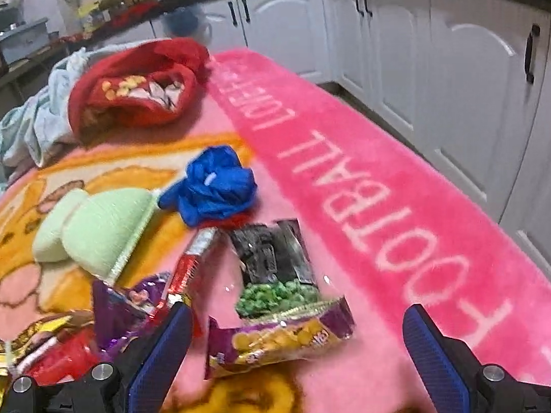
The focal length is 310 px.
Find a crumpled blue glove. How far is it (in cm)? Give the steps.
Location: (214, 188)
Edges: (182, 219), (241, 165)
Span in the image = √((241 − 182)² + (219 − 165)²) = 80 px
True span ≈ 6.1 cm
Distance from the camera = focal length × true span / span in the image = 310 × 6.1 / 80 = 23.6 cm
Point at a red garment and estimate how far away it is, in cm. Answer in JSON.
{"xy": [138, 92], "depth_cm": 30.7}
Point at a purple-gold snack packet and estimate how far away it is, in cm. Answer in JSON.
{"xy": [281, 341], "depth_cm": 13.9}
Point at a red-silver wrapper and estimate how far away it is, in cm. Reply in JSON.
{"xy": [194, 265], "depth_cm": 17.4}
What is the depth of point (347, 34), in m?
1.215
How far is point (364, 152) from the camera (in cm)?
26.9
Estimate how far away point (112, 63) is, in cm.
32.5
